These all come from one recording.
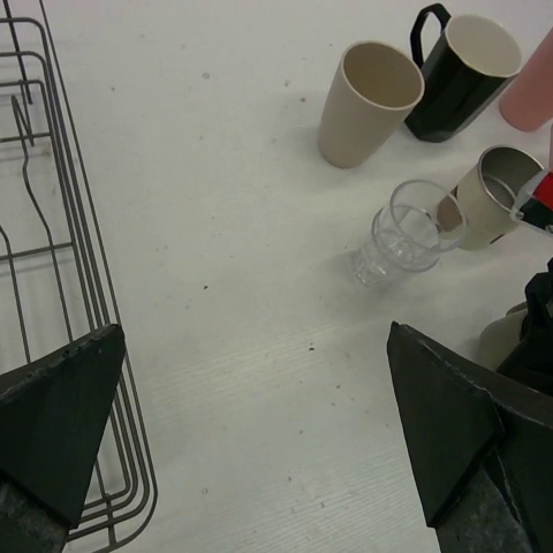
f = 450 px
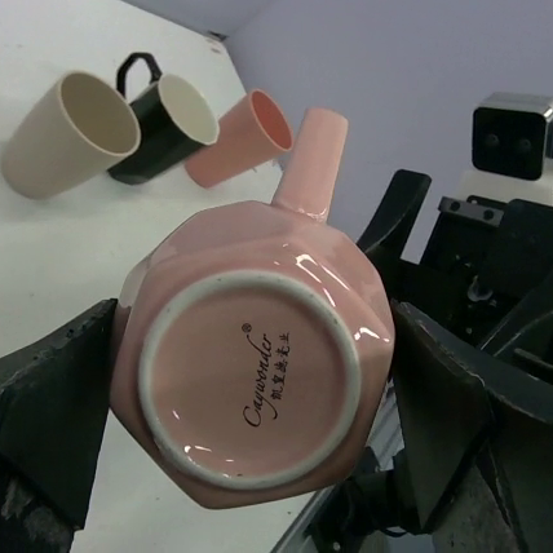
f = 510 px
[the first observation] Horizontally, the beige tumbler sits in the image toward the right.
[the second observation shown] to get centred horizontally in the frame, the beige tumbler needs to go right.
